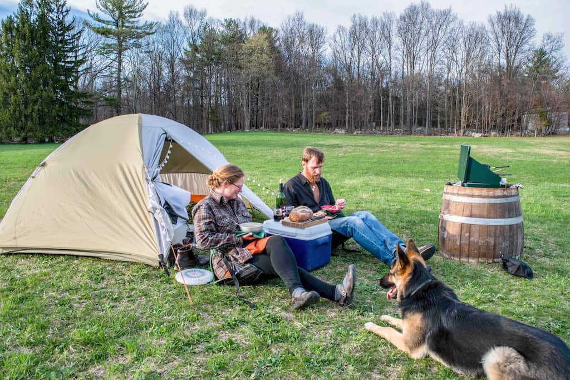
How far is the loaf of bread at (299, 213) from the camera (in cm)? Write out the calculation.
Opposite edges: (289, 214), (313, 214)
True size ≈ 26.4 cm
Size in the image = 313 − 289 = 24 px
Focal length ≈ 390 px
Depth = focal length × true size ÷ size in the image = 390 × 26.4 ÷ 24 = 429.0 cm
